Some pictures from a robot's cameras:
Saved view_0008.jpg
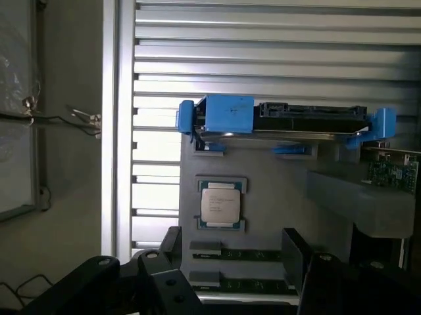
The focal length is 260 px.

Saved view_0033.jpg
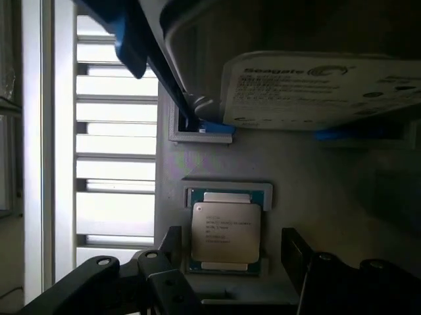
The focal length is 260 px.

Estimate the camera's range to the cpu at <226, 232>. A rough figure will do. Around 159mm.
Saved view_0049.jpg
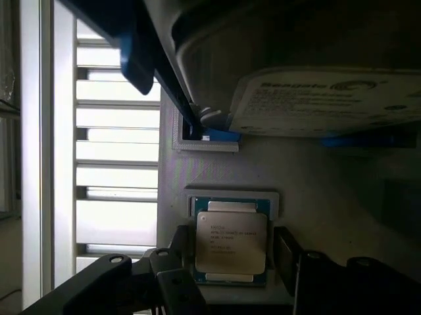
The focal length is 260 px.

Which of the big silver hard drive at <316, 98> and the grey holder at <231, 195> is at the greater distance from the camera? The grey holder is further away.
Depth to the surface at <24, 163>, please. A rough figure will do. About 172mm.
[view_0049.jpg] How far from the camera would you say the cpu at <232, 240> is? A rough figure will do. That's 151mm.
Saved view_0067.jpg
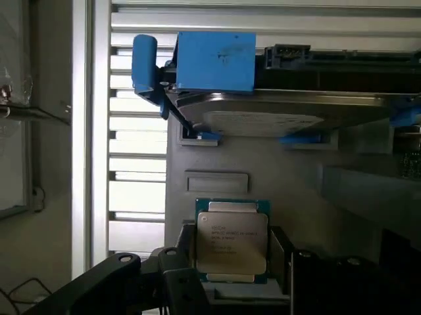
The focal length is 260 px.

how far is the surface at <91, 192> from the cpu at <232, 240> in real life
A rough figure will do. I get 175mm.
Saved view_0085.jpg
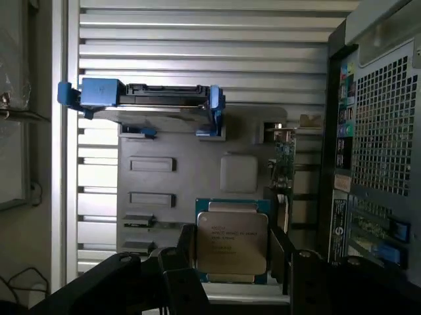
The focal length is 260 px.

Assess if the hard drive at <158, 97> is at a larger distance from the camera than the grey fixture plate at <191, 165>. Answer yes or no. No.
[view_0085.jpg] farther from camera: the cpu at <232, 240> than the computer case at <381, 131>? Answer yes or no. No.
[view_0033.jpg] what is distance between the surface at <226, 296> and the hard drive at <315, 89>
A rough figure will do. It's about 154mm.
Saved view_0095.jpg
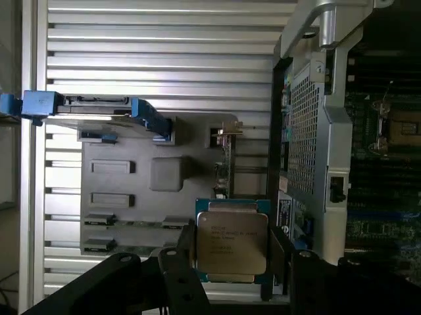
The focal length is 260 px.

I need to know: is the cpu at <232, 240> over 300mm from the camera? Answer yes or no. No.
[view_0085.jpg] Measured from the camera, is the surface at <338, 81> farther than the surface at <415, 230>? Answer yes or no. Yes.
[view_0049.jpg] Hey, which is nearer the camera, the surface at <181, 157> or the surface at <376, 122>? The surface at <376, 122>.
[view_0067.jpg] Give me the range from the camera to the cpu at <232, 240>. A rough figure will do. It's 140mm away.
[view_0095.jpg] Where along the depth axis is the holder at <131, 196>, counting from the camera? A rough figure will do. Somewhere near 364mm.
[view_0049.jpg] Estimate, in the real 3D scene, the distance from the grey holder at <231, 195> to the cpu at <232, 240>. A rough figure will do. The distance is about 26mm.
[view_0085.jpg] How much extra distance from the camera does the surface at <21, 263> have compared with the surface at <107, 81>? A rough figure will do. By about 1046mm.
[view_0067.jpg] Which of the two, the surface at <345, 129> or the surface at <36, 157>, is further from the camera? Probably the surface at <36, 157>.
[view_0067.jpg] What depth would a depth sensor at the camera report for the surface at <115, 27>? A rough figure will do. Depth: 245mm.
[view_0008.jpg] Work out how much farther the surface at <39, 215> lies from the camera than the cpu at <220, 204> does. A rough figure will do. By about 874mm.
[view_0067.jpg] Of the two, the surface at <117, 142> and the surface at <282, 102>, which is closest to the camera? The closer one is the surface at <282, 102>.
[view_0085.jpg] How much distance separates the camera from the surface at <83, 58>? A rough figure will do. The surface at <83, 58> sits about 345mm away.
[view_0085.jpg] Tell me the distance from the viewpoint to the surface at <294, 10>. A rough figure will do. Roughly 328mm.
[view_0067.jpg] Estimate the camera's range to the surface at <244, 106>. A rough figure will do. It's roughly 106mm from the lens.
